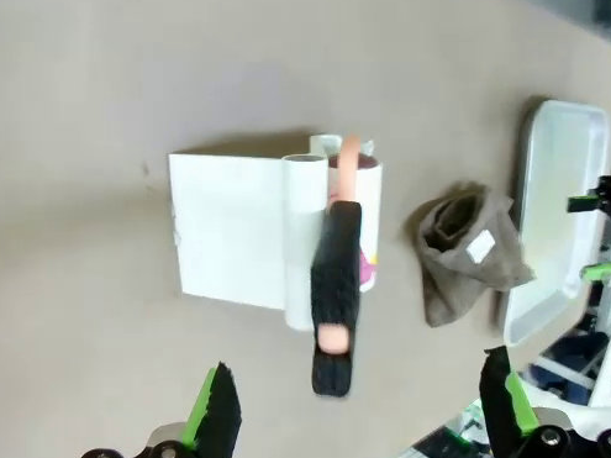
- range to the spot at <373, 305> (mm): 446
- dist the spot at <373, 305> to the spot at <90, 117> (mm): 316
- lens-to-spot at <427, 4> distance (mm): 381
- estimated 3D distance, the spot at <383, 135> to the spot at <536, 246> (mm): 377
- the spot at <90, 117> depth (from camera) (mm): 256
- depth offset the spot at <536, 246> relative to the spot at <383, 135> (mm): 227
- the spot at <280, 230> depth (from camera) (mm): 275
